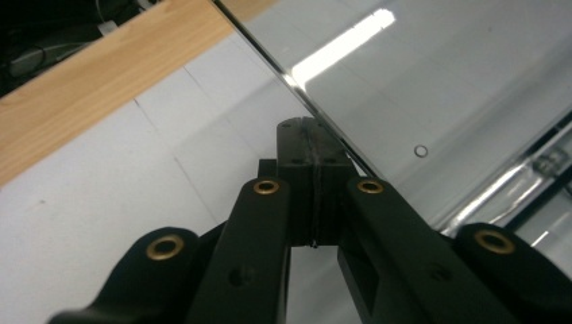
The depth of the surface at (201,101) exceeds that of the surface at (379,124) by 2.3cm.
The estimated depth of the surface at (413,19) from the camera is 14.8cm.
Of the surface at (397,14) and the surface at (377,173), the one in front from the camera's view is the surface at (377,173).
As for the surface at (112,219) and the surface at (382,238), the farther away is the surface at (112,219).
